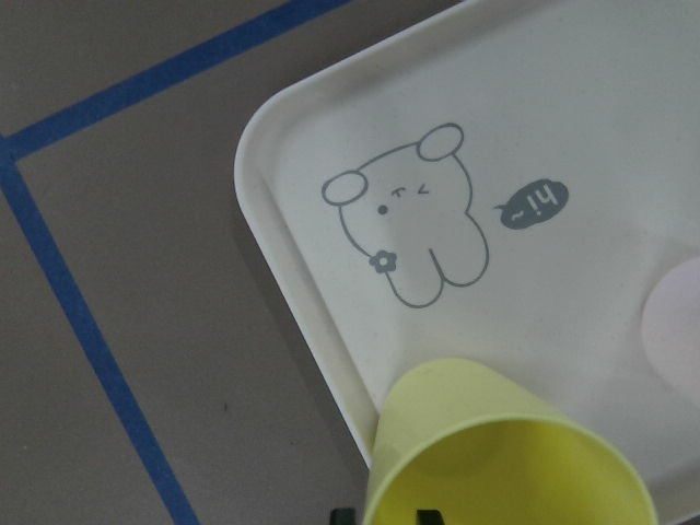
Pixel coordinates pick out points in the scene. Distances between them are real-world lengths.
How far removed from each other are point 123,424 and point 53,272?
0.069 meters

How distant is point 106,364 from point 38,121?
0.101m

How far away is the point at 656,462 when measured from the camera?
0.702 ft

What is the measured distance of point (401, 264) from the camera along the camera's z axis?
205 millimetres

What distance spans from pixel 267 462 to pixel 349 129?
142mm

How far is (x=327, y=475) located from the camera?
0.216 m

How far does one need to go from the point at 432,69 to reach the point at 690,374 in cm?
16.4

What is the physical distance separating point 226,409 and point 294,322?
0.047 meters

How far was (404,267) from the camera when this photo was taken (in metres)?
0.205

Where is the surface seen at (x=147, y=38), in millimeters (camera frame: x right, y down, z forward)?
(-79, -88, 197)

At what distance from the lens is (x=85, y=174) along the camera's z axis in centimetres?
20.3

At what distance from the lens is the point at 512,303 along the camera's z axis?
20.7cm

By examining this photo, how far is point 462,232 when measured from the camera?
0.668 ft

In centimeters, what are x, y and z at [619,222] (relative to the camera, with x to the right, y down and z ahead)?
(10.8, -1.7, 20.3)

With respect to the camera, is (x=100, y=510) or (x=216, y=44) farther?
(x=100, y=510)

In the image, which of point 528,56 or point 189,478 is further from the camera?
point 189,478

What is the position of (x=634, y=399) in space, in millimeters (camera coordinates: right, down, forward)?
(118, 56, 211)

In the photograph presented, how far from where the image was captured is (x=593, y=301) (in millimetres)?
207

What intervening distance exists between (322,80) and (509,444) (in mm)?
162

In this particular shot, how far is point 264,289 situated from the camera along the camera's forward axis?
0.682 feet
